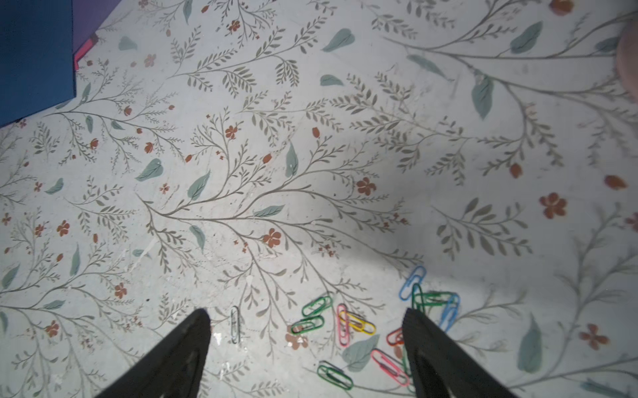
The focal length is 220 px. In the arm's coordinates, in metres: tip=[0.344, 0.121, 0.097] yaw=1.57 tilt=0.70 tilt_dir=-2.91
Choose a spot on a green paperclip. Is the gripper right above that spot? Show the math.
Green paperclip: at (322, 303)
Spot straight below the gripper: (331, 287)
Gap right in the picture ≈ -0.007 m
Gap up in the picture ≈ -0.012 m
Picture right, in the arm's axes = (cos(yaw), sin(yaw)) = (cos(1.57), sin(1.57)) = (0.001, 1.000)
Picture up, in the arm's axes = (-sin(yaw), cos(yaw)) = (-1.000, 0.001)
Move = gap right * picture right + gap up * picture up = -0.007 * (0.001, 1.000) + (-0.012) * (-1.000, 0.001) = (0.012, -0.007) m
New position = tip + move = (0.344, 0.121) + (0.012, -0.007) = (0.356, 0.114) m
Length of the move = sqrt(0.012^2 + (-0.007)^2) = 0.014 m
Lined up (within 0.02 m)? 0.014 < 0.02, so yes
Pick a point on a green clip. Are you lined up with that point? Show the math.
Green clip: at (329, 373)
Spot straight below the gripper: (331, 287)
Gap right in the picture ≈ -0.003 m
Gap up in the picture ≈ -0.059 m
Picture right, in the arm's axes = (cos(yaw), sin(yaw)) = (cos(1.57), sin(1.57)) = (0.001, 1.000)
Picture up, in the arm's axes = (-sin(yaw), cos(yaw)) = (-1.000, 0.001)
Move = gap right * picture right + gap up * picture up = -0.003 * (0.001, 1.000) + (-0.059) * (-1.000, 0.001) = (0.059, -0.003) m
New position = tip + move = (0.344, 0.121) + (0.059, -0.003) = (0.403, 0.118) m
Length of the move = sqrt(0.059^2 + (-0.003)^2) = 0.059 m
Lined up (within 0.02 m)? 0.059 >= 0.02, so no
